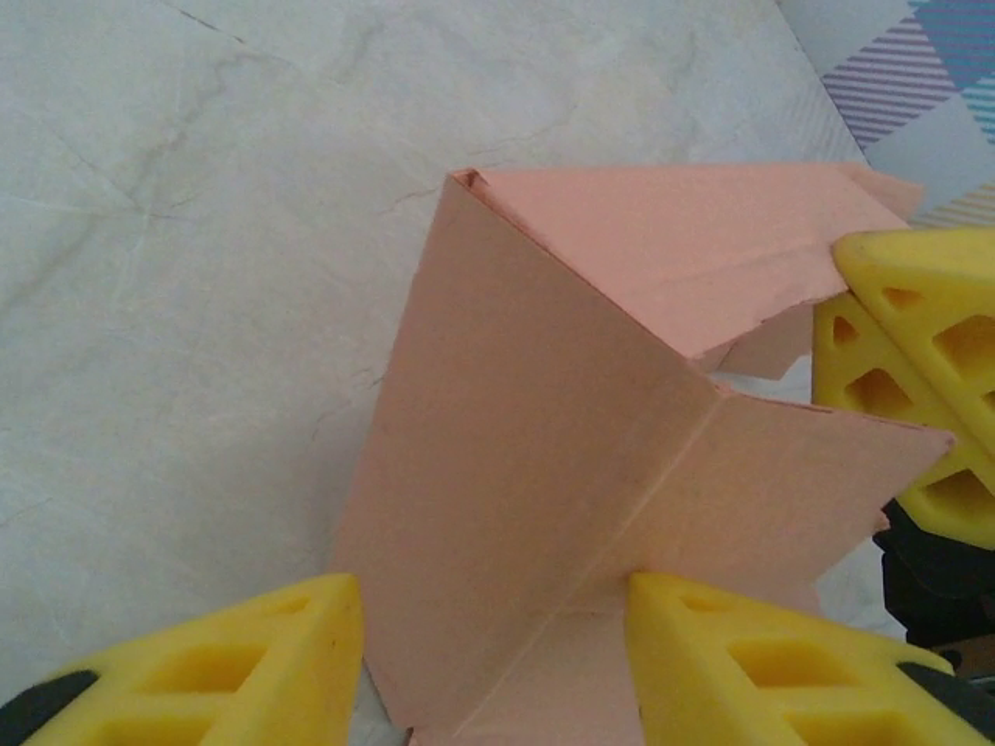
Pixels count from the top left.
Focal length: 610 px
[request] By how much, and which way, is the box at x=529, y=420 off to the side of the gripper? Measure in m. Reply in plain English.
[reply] 0.005 m right, more or less.
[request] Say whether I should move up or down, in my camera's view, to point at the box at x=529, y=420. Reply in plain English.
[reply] Nudge it up.
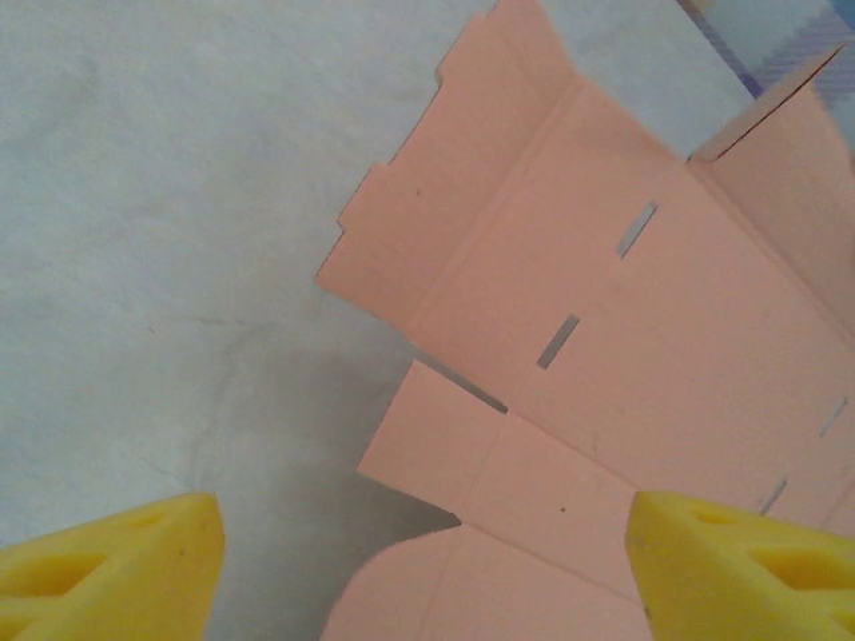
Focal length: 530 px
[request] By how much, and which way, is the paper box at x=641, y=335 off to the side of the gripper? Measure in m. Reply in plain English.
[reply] 0.076 m right, more or less.
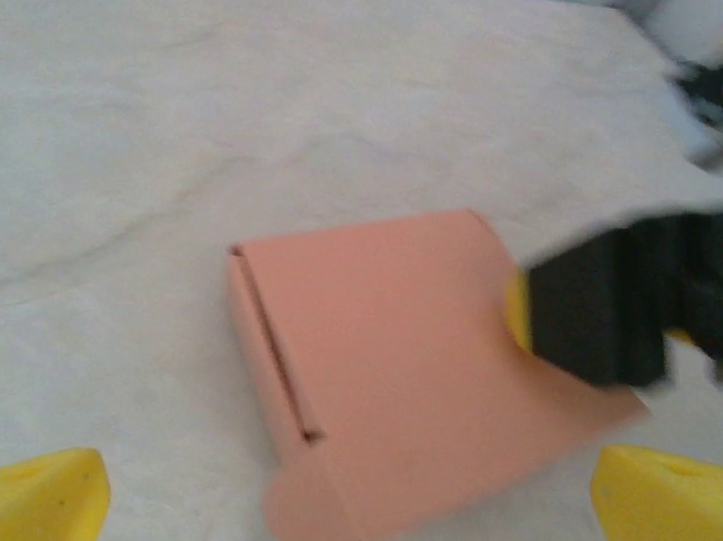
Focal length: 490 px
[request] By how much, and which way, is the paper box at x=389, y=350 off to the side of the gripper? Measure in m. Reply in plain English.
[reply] 0.018 m right, more or less.
